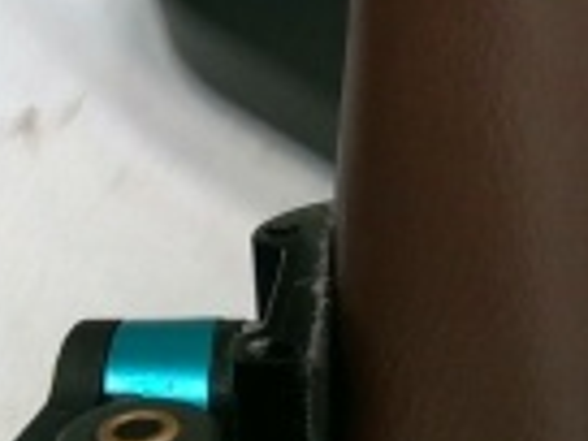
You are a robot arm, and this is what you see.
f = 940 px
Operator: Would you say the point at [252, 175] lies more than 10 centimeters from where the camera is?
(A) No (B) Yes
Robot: (B) Yes
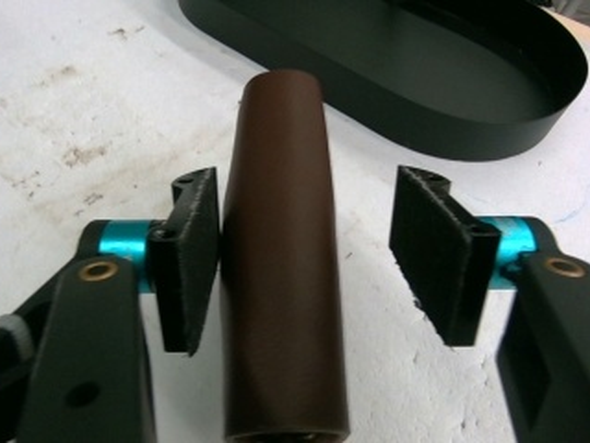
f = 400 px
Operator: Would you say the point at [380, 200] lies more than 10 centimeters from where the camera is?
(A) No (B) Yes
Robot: (B) Yes
